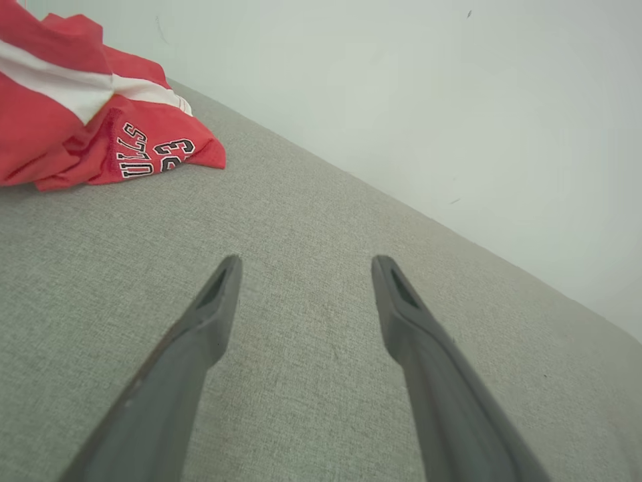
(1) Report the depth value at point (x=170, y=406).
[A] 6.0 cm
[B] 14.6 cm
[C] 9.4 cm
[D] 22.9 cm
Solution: A
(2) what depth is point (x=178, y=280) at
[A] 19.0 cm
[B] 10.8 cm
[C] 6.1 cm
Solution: A
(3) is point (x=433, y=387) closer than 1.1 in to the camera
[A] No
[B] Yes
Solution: A
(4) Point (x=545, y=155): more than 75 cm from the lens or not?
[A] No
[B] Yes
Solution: A
